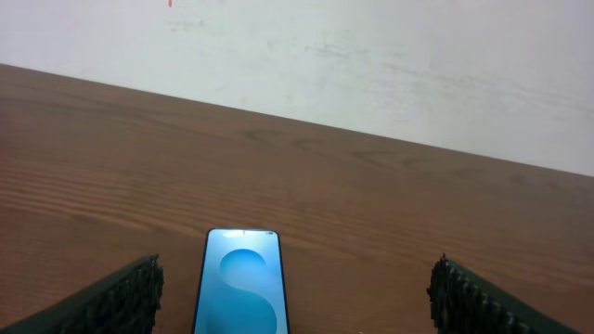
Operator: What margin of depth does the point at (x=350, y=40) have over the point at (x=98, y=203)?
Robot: 0.209 m.
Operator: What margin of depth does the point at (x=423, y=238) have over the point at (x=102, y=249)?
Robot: 0.105 m.
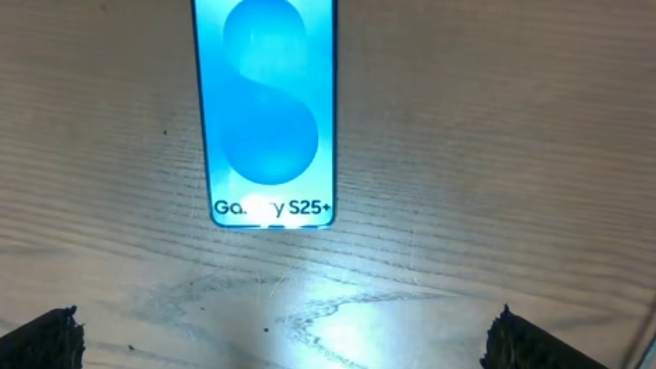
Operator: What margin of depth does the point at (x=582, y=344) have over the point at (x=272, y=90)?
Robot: 0.066 m.
